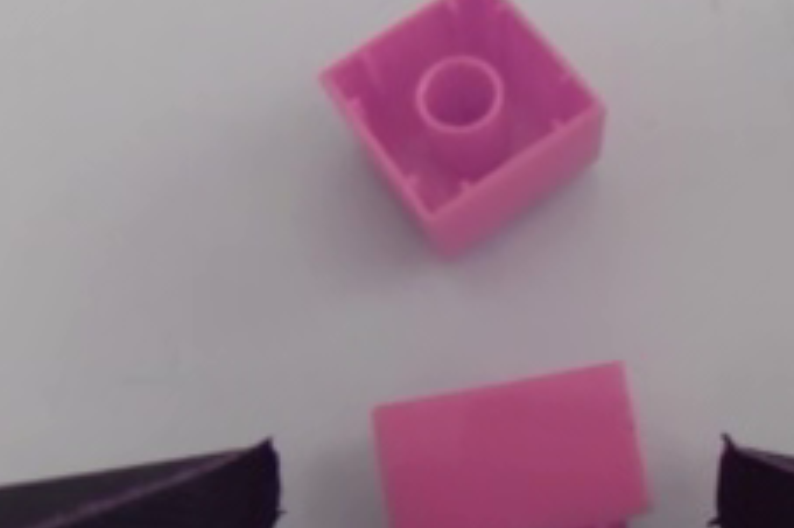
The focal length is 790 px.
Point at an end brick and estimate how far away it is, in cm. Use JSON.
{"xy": [512, 466], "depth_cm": 9.1}
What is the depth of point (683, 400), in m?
0.123
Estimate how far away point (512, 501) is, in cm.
9.0
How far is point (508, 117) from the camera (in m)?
0.124
